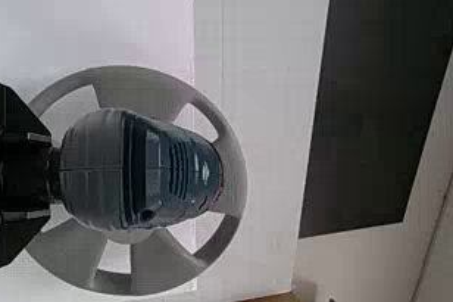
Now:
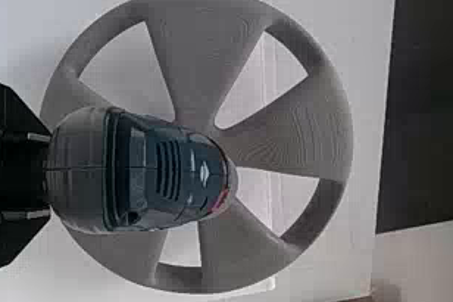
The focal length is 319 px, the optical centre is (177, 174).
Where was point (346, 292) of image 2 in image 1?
[271, 288]
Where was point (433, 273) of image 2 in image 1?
[343, 272]
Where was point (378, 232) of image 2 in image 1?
[301, 237]
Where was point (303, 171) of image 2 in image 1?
[210, 208]
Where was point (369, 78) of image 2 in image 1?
[300, 105]
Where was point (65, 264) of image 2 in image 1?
[15, 267]
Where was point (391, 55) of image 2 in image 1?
[319, 87]
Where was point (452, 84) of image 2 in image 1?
[365, 116]
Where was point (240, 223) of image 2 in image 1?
[162, 243]
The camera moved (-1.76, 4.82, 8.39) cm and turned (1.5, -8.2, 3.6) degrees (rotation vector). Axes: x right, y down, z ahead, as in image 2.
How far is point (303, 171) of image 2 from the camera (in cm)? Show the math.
Match in image 1: (210, 208)
Lens distortion: small
Corrected for the turn = (210, 208) rotated by (-1.5, 8.2, -3.6) degrees = (260, 214)
Shift in x = 260 − 303 = -43 px
Pixels from centre = 260 − 177 = 83 px
Depth = (focal length × move right − pixels from centre × move ahead) / shift = (319 × (-1.76) − 83 × 8.39) / (-43) = (-561.44 − 696.37) / (-43) = -1257.81 / (-43) = 29.3 cm
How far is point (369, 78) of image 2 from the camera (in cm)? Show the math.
Match in image 1: (300, 105)
Lens distortion: small
Corrected for the turn = (300, 105) rotated by (-1.5, 8.2, -3.6) degrees = (350, 100)
Shift in y = 100 − 78 = 22 px
Pixels from centre = 100 − 174 = -74 px
Depth = (focal length × move down − pixels from centre × move ahead) / shift = (319 × 4.82 − (-74) × 8.39) / 22 = (1537.58 − (-620.86)) / 22 = 2158.44 / 22 = 98.1 cm
